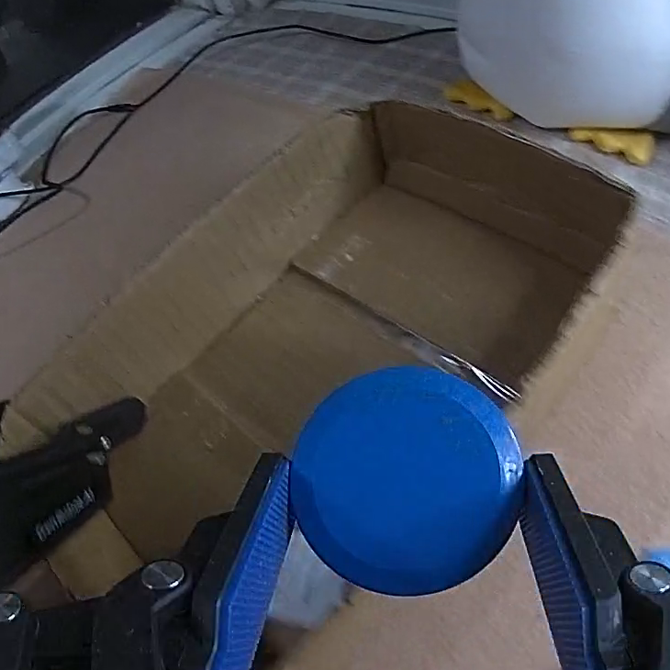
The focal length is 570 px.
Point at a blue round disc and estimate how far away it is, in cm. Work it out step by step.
Pixel: (404, 468)
Edge pixels: (406, 366), (406, 595)
Apparent span = 595 − 366 = 229 px
Real span ≈ 4.7 cm
Distance = focal length × real span / apparent span = 570 × 4.7 / 229 = 11.7 cm
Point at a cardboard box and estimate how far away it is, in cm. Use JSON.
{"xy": [399, 232], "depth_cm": 30.8}
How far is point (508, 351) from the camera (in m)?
0.25
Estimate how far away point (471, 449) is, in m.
0.11
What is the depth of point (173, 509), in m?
0.23
